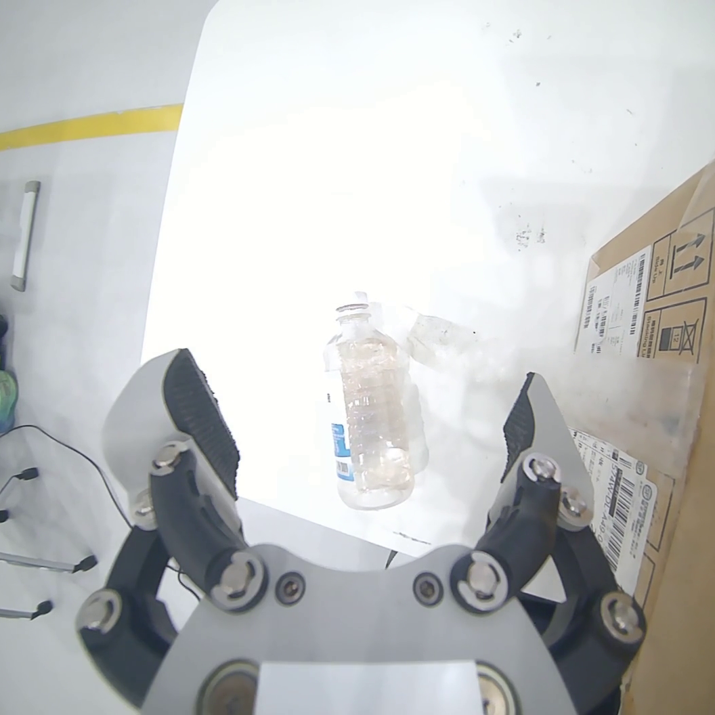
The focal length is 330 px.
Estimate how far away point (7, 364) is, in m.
1.322
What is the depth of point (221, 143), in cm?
36.1
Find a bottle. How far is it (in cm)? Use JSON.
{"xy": [363, 361], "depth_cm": 27.9}
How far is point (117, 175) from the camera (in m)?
1.165
